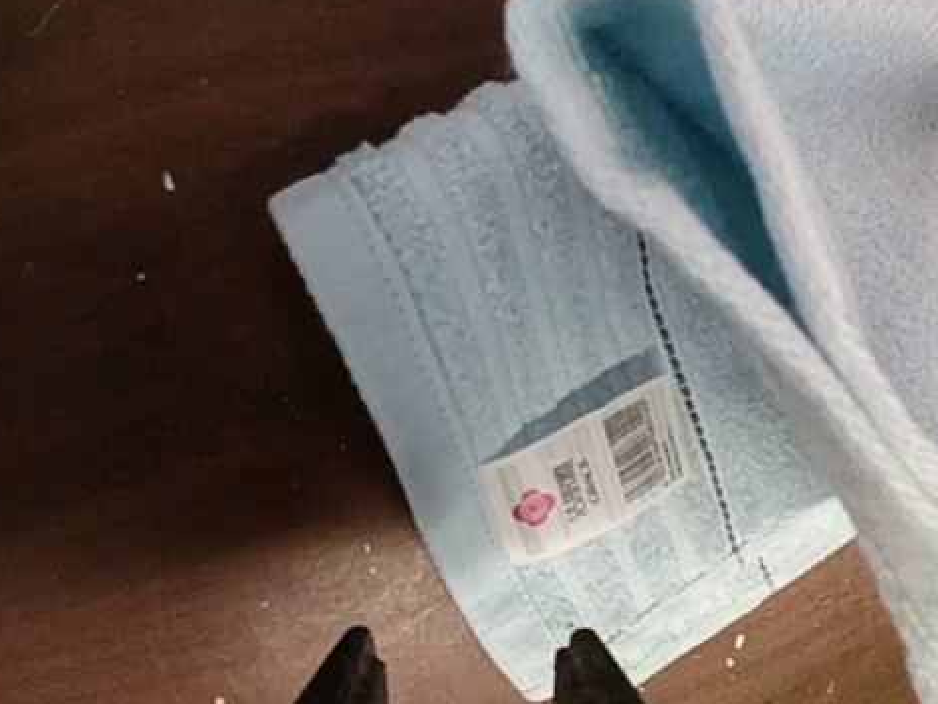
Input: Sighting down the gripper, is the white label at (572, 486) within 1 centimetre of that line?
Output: no
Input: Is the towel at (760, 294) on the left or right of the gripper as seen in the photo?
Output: right
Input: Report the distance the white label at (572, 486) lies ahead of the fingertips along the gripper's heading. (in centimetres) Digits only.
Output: 4.9
